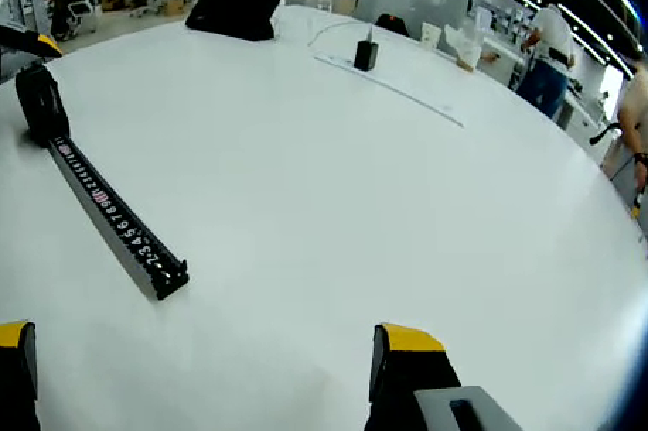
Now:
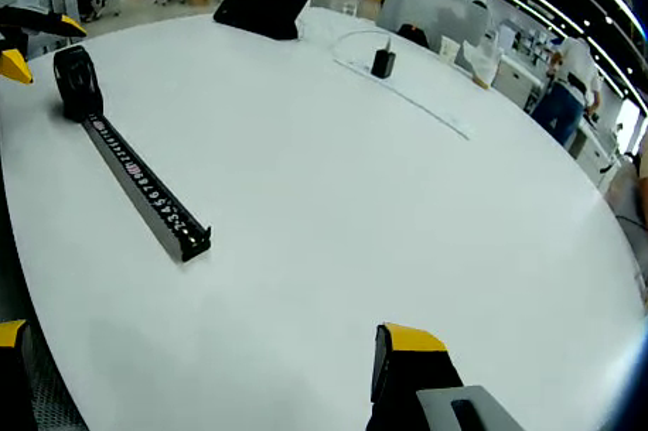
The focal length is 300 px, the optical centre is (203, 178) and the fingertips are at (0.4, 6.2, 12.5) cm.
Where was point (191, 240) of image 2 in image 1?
[165, 275]
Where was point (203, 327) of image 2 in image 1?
[186, 357]
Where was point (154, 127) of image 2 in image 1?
[124, 144]
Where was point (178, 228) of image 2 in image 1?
[151, 262]
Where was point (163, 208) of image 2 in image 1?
[133, 240]
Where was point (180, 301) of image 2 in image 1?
[159, 337]
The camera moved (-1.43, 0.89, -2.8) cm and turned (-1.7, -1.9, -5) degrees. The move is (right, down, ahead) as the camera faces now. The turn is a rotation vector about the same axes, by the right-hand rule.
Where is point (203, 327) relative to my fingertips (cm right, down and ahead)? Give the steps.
Match in image 1: (186, 357)
Lens distortion: too large to triangulate
Depth ≈ 17.9 cm
Right of the camera ≈ -0.1 cm
Down from the camera ≈ 9.7 cm
From the fingertips = (right, down, depth) − fingertips = (-0.1, 9.7, 17.9) − (0.4, 6.2, 12.5) = (-0.5, 3.5, 5.4) cm
If I closed now, would that point be between the fingertips? no
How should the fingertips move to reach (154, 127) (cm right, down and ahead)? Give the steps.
Match in image 1: (124, 144)
Lens distortion: too large to triangulate
Depth ≈ 33.6 cm
Right of the camera = (x − centre x) × depth / focal length = (154 − 203) × 33.6 / 300 = -5.5 cm
Down from the camera = (y − centre y) × depth / focal length = (127 − 178) × 33.6 / 300 = -5.7 cm
From the fingertips = (right, down, depth) − fingertips = (-5.5, -5.7, 33.6) − (0.4, 6.2, 12.5) = (-5.9, -11.9, 21.1) cm
If I closed now, would that point be between the fingertips? no
